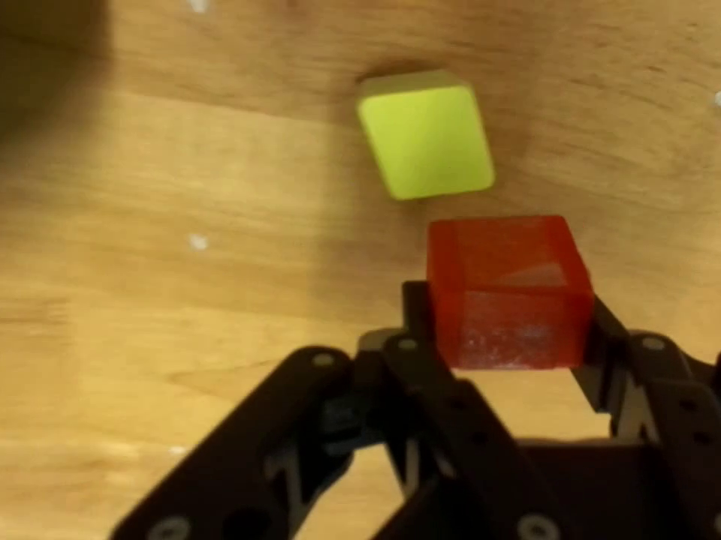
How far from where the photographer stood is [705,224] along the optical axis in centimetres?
19.4

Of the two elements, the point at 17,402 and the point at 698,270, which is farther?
the point at 17,402

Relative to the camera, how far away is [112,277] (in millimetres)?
206

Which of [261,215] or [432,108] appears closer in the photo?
[432,108]

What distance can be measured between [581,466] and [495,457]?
0.018 m

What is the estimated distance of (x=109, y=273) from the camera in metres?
0.205

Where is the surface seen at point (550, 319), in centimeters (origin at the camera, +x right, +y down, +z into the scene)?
(4.7, 1.2, 13.4)

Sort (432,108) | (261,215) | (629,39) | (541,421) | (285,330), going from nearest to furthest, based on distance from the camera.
1. (432,108)
2. (629,39)
3. (261,215)
4. (285,330)
5. (541,421)

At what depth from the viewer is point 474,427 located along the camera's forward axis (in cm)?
8.9

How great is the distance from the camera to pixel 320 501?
272 millimetres

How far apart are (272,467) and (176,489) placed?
0.047 feet

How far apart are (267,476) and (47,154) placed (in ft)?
0.469

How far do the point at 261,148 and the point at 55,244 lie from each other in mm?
81

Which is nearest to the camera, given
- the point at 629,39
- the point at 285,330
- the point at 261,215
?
the point at 629,39

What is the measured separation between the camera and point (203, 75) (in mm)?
169

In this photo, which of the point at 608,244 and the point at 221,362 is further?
the point at 221,362

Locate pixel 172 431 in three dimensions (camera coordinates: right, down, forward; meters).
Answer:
(-0.081, 0.070, 0.246)

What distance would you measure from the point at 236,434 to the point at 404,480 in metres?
0.039

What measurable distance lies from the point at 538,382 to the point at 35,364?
0.204m

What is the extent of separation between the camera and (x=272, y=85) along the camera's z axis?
17.0cm

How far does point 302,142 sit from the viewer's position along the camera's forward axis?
179 mm

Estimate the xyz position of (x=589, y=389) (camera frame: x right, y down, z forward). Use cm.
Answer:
(6.1, 3.2, 14.1)

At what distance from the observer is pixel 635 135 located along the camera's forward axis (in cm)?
17.7
